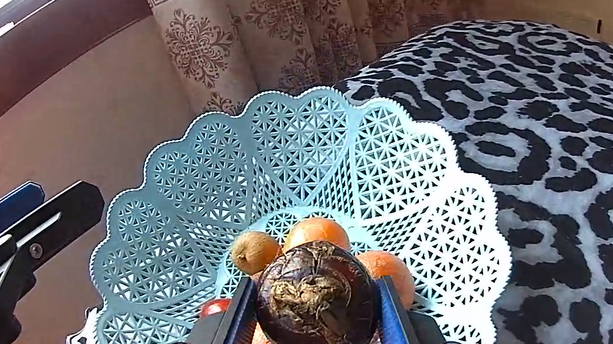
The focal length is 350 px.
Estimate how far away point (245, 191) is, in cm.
24.2
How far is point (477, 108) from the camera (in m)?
0.27
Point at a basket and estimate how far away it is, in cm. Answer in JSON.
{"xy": [374, 170], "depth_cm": 22.4}
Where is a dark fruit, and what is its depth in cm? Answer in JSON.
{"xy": [317, 304], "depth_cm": 10.3}
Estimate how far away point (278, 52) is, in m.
0.61
